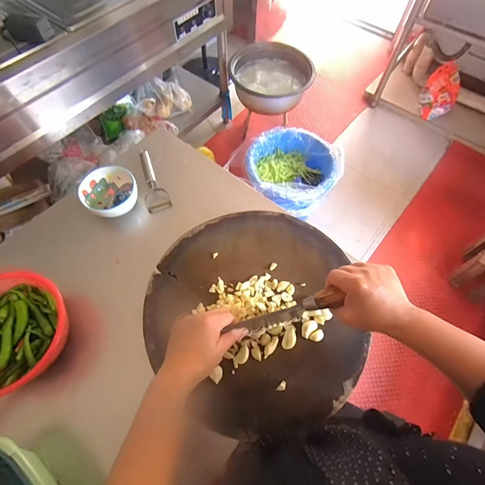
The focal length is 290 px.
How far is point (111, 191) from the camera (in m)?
0.602
